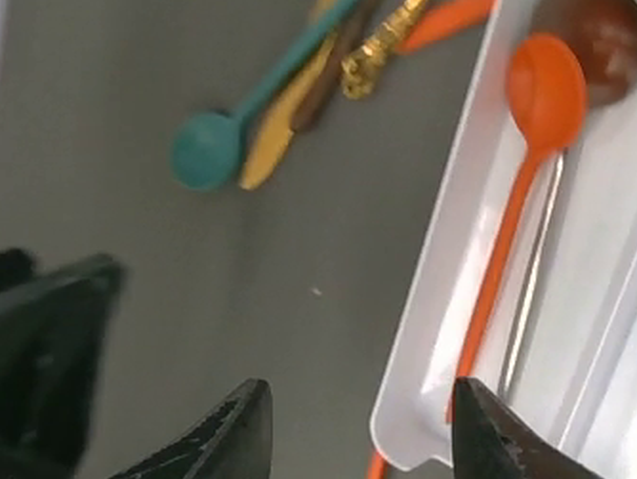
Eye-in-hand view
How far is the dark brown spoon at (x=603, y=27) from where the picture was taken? The dark brown spoon at (x=603, y=27) sits about 10 in away.
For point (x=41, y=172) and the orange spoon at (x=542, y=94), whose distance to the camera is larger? Point (x=41, y=172), I'd say.
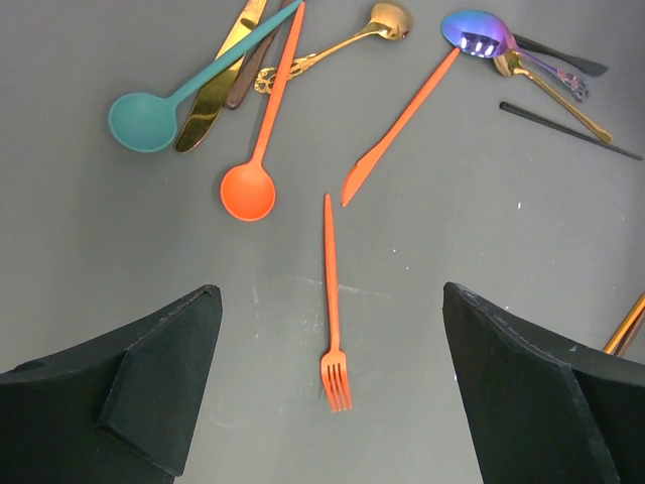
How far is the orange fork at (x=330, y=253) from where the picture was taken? The orange fork at (x=330, y=253) sits about 13 in away.
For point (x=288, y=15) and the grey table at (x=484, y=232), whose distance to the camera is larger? The grey table at (x=484, y=232), I'd say.
